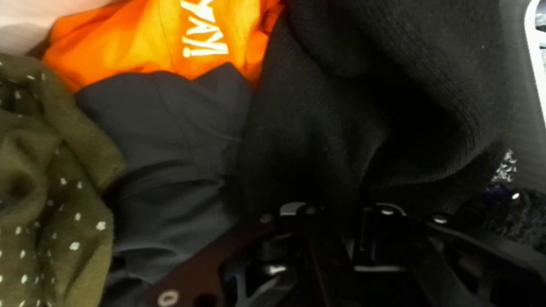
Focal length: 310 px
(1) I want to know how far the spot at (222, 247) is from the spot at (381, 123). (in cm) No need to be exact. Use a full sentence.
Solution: As the crow flies, the spot at (222, 247) to the spot at (381, 123) is 9 cm.
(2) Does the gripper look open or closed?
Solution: Hard to tell from this view
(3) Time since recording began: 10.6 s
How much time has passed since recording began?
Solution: 10.6 s
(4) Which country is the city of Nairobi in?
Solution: Nairobi is in Kenya.
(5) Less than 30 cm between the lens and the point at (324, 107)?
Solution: yep
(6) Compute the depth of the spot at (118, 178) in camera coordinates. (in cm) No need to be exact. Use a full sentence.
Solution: The z-distance from the camera to the spot at (118, 178) is 16 cm.
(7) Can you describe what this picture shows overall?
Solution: Several pieces of fabric or clothing are piled close together, including orange, dark grey, black and olive green with pale spots. Dark mechanical parts of a gripper show at the bottom of the view.
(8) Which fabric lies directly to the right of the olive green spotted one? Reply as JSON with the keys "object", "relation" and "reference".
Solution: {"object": "dark grey fabric", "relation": "right of", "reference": "olive green spotted fabric"}
